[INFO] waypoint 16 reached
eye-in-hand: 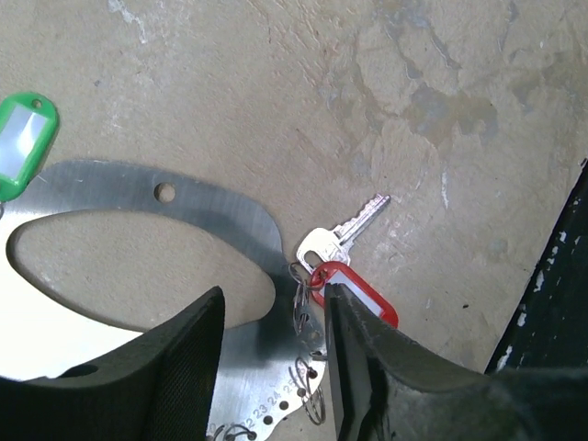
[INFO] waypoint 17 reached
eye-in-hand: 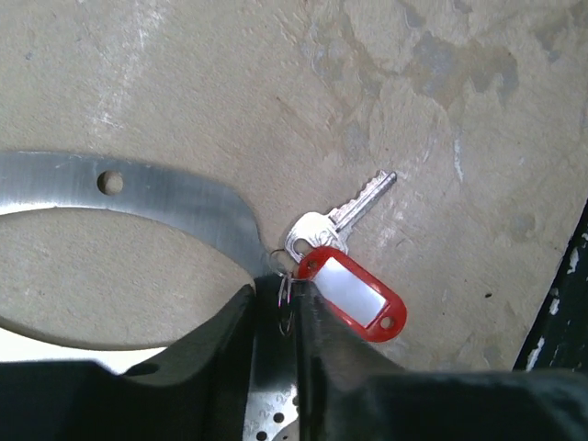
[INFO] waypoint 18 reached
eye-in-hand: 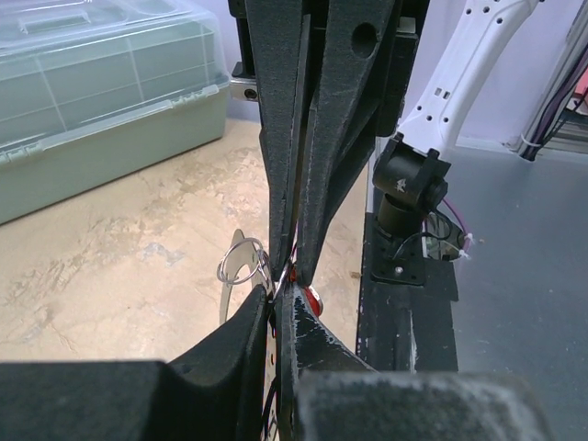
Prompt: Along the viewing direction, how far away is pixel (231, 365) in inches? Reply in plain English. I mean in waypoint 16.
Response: Pixel (231, 365) appears at a camera distance of 7.0 in.

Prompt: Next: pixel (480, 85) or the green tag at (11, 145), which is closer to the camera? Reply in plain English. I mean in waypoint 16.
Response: Comparing how far pixel (480, 85) and the green tag at (11, 145) are from the camera, the nearer is the green tag at (11, 145).

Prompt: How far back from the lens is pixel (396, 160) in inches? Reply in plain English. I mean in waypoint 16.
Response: In camera coordinates, pixel (396, 160) has a depth of 7.4 in.

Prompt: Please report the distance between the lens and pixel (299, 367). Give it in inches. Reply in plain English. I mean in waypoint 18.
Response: Seen from the camera, pixel (299, 367) lies at a depth of 3.1 in.

